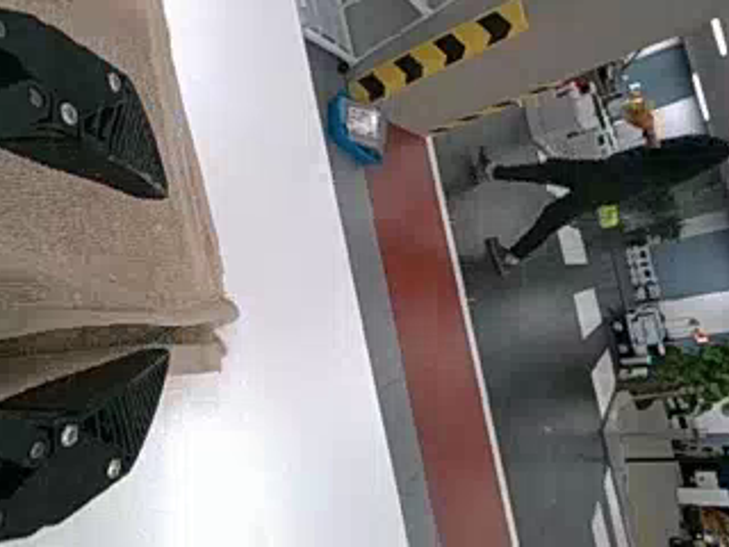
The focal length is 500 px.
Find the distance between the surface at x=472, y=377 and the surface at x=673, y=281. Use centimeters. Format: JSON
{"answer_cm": 1059}
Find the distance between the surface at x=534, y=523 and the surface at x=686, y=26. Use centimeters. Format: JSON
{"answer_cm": 286}
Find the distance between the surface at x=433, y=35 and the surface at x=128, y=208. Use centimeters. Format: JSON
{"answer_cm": 204}
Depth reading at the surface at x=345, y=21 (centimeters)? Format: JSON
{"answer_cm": 221}
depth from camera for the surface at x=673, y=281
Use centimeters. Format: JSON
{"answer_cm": 1136}
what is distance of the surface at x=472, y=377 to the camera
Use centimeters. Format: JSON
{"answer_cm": 288}
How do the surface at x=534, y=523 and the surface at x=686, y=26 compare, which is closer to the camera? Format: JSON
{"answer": "surface at x=686, y=26"}
